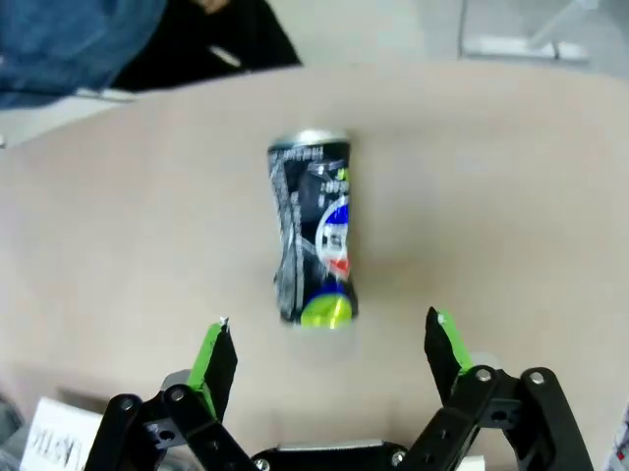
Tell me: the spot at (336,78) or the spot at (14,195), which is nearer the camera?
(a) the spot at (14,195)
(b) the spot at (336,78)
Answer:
b
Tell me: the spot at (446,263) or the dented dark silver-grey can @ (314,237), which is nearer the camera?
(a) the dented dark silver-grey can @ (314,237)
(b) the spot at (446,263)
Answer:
a
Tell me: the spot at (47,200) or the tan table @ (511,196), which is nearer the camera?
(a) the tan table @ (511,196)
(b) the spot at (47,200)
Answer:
a
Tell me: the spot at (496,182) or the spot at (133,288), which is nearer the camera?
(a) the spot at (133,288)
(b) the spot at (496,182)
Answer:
b
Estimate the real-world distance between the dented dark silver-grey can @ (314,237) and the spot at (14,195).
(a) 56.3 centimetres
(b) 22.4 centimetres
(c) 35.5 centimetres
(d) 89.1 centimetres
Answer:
c
